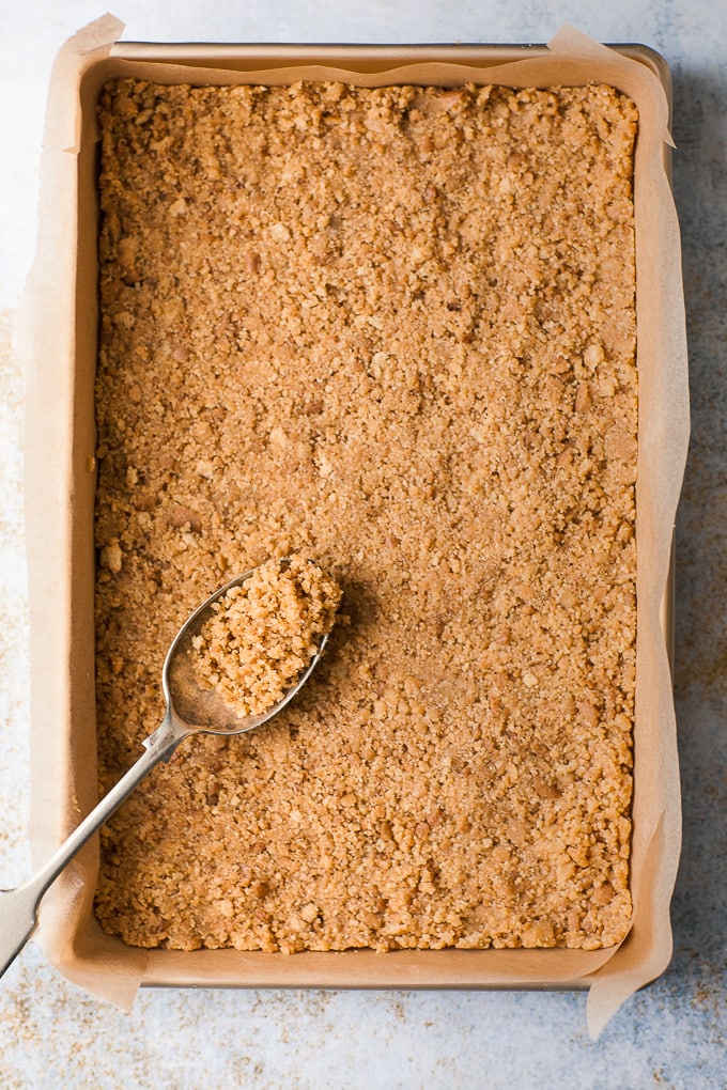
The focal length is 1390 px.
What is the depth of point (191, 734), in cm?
47.6
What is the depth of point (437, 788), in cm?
48.4
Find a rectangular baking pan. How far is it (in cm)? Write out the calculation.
Location: (72, 579)
Edge pixels: (137, 43), (210, 984)
Size in the image = sqrt((210 - 137)**2 + (984 - 43)**2) = 944 px
Physical size ~ 31.7 cm
Depth = focal length * physical size / size in the image = 1390 * 31.7 / 944 = 46.7 cm
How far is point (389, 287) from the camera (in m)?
0.482
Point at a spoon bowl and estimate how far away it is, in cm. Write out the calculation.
Location: (210, 701)
Edge pixels: (185, 729), (285, 557)
Size in the image = sqrt((285 - 185)**2 + (729 - 557)**2) = 199 px
Physical size ~ 6.8 cm
Depth = focal length * physical size / size in the image = 1390 * 6.8 / 199 = 47.5 cm
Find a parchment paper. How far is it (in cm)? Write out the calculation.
Location: (72, 534)
Edge pixels: (263, 61), (370, 984)
Size in the image = sqrt((370 - 263)**2 + (984 - 61)**2) = 929 px
Physical size ~ 31.3 cm
Depth = focal length * physical size / size in the image = 1390 * 31.3 / 929 = 46.8 cm
